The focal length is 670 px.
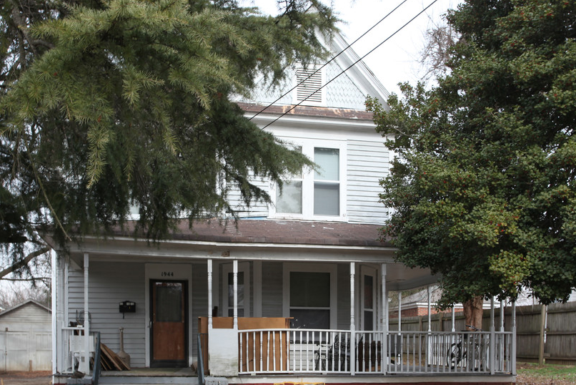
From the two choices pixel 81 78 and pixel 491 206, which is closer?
pixel 81 78

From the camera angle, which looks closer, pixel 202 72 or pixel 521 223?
pixel 202 72

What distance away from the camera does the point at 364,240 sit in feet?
44.3

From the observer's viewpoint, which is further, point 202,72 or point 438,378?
point 438,378

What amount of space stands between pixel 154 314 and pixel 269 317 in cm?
265

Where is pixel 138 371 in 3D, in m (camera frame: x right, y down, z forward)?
(-3.04, 3.64, 13.47)

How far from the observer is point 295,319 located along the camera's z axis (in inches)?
608

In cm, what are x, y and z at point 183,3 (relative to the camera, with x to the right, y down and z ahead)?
(-87, -156, 558)

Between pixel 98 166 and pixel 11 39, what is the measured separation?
280 cm

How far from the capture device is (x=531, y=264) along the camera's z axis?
8.33 meters

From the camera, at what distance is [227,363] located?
12.6 metres

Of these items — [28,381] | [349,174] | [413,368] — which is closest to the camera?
[413,368]

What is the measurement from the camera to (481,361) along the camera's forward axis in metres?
13.9

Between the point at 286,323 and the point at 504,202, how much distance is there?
5.90m

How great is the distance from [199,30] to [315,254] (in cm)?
878

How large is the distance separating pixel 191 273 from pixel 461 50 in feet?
26.2

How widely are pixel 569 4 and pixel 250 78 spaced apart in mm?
4479

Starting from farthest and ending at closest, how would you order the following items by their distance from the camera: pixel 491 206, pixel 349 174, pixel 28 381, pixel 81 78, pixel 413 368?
1. pixel 28 381
2. pixel 349 174
3. pixel 413 368
4. pixel 491 206
5. pixel 81 78

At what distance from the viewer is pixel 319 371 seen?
12.9m

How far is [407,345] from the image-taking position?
1363 centimetres

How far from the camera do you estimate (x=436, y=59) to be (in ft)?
80.7

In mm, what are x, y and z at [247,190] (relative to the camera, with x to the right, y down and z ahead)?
(-524, -22, 8664)

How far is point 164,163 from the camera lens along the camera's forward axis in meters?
8.24
